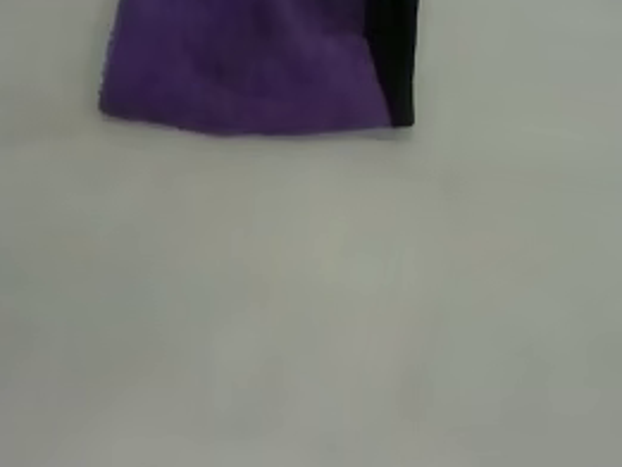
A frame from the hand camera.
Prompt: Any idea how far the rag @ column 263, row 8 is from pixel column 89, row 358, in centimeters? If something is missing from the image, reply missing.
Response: I get 15.9 cm.

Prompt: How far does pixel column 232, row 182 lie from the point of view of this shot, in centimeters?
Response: Estimated at 54.8 cm.

